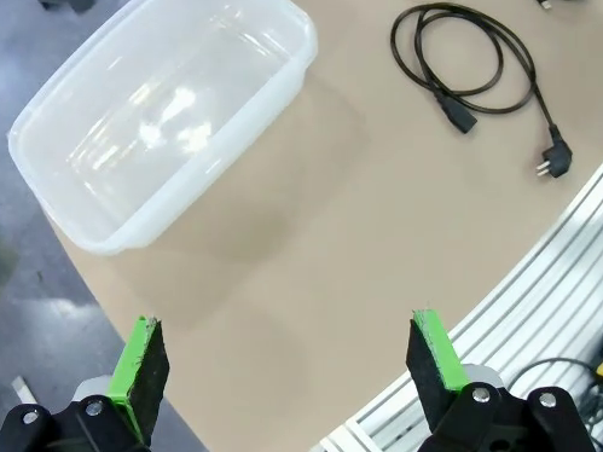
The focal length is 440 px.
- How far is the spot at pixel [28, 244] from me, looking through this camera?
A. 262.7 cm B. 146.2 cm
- B. 146.2 cm
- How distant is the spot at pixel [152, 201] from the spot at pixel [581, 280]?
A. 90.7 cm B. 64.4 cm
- B. 64.4 cm
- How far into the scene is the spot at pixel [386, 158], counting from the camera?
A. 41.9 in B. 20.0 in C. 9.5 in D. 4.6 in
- B. 20.0 in
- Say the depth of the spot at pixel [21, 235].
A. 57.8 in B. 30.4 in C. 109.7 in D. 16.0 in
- A. 57.8 in
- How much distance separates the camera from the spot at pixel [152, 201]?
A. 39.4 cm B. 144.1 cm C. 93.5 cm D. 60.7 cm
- A. 39.4 cm
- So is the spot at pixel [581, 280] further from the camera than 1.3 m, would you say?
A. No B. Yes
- A. No
